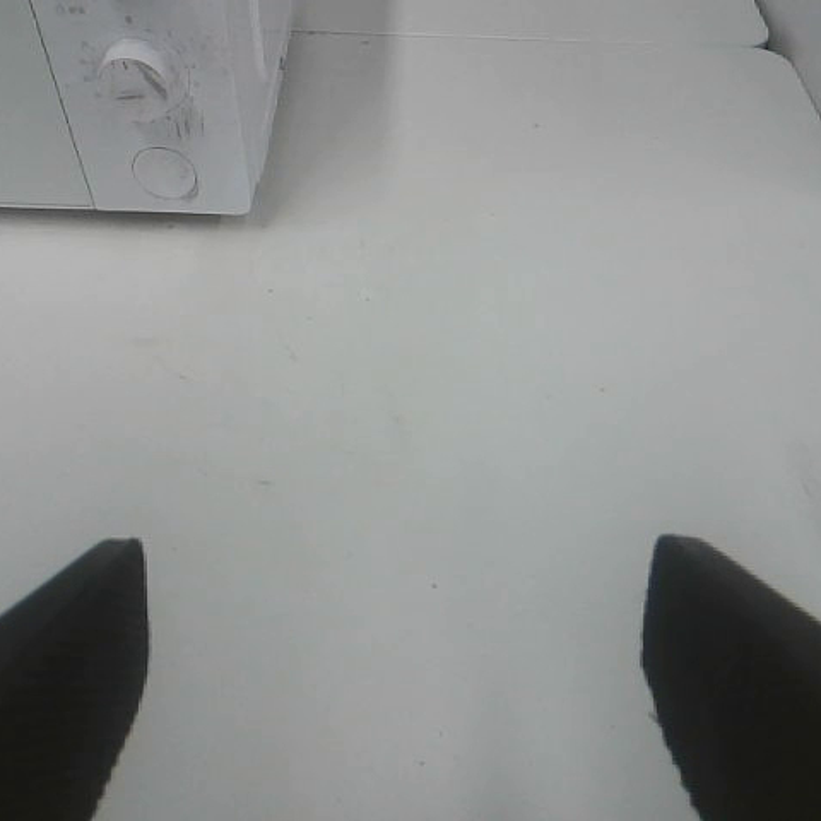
Suppose you trimmed away the right half of the picture. Would most of the microwave at (24, 103) remain?
Answer: yes
With columns numbered from the right edge, is the column shift that would bring the round door button at (165, 171) to the centre negative or positive?
Answer: negative
Would someone who claims the microwave at (24, 103) lies left of the image centre be mistaken?
Answer: no
